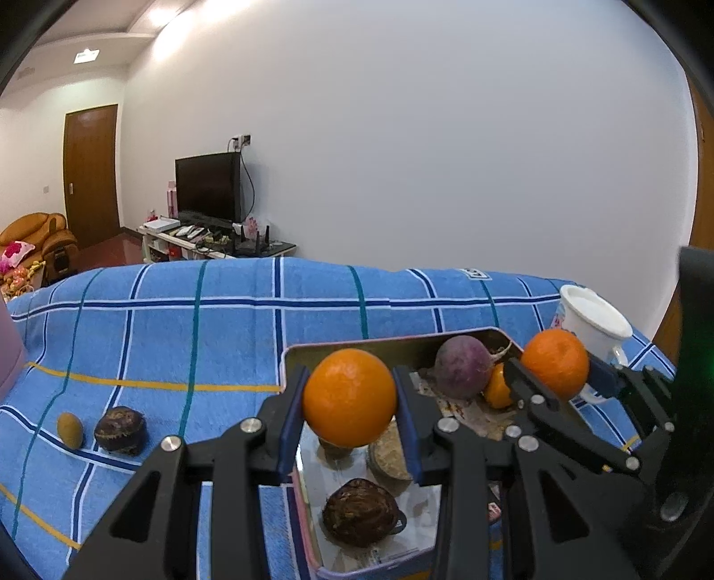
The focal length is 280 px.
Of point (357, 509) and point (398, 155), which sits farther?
point (398, 155)

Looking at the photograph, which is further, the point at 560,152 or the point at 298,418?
the point at 560,152

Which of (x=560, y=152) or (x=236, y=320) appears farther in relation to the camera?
(x=560, y=152)

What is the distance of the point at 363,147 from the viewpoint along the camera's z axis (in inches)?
42.97

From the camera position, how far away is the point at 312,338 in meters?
0.24

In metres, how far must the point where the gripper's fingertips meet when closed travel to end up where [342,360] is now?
0.03

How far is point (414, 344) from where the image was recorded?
0.700 feet

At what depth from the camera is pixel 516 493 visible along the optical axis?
0.05 metres

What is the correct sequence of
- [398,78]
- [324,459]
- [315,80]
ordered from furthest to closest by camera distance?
[315,80]
[398,78]
[324,459]

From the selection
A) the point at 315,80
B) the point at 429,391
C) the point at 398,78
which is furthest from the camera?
the point at 315,80

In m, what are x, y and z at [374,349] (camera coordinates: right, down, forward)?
(0.018, 0.033, 0.204)

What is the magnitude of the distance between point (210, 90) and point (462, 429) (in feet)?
7.44

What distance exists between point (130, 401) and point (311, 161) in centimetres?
135.2

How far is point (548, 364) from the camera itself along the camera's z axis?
119 millimetres

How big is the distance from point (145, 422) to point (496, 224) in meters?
1.18

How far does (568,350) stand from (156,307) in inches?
12.70

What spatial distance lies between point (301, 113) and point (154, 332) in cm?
138.5

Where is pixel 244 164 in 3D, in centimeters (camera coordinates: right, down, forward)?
(-65.4, -87.5, 144.1)

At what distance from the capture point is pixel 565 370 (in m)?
0.11

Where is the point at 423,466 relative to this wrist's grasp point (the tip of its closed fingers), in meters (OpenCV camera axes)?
(0.021, 0.010, -0.066)

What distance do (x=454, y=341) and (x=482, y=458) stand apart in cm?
15.4

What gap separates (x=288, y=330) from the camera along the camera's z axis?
0.768ft

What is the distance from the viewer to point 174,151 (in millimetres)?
1728

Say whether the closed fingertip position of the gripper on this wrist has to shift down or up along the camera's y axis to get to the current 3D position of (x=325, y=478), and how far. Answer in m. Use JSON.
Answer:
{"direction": "down", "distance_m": 0.073}

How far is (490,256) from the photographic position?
1027mm

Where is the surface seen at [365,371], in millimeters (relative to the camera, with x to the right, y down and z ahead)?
(6, 24, 97)

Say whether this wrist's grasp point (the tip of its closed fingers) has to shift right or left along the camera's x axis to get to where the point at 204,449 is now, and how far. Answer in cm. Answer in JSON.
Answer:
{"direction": "left", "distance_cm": 4.5}
